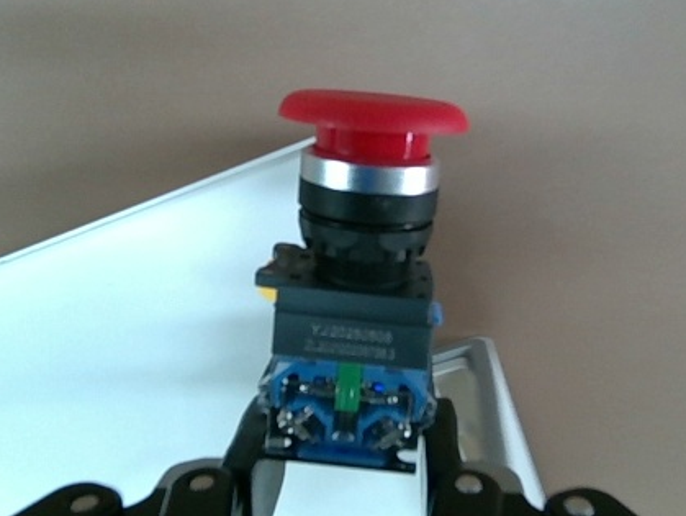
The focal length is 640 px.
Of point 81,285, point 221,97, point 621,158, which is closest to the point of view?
point 81,285

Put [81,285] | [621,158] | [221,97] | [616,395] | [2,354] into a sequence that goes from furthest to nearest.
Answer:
[616,395]
[221,97]
[621,158]
[2,354]
[81,285]

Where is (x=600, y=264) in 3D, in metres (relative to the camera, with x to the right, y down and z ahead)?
(0.158, 0.004, 0.378)

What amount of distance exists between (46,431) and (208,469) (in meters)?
0.238

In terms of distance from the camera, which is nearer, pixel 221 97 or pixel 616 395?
pixel 221 97

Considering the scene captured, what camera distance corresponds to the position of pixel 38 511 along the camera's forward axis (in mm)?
118

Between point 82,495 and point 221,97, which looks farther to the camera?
point 221,97

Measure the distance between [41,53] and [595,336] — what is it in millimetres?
382

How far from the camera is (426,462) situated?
0.428ft

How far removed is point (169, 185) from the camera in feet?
1.321

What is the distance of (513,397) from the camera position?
418 mm

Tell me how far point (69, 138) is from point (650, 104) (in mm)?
349

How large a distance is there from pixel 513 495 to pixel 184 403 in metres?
0.220

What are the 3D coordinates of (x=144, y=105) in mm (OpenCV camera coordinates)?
(-119, -93, 387)

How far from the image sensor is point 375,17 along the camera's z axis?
13.71 inches

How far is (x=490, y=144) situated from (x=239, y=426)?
0.262 metres

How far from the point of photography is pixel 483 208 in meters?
0.377

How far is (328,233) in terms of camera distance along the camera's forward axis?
131 mm

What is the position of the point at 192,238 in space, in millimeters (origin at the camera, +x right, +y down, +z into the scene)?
(-63, -9, 276)

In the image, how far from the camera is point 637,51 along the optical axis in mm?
332

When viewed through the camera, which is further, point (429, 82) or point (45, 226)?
point (45, 226)

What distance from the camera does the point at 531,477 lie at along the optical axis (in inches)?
16.33

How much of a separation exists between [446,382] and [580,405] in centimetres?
10.5
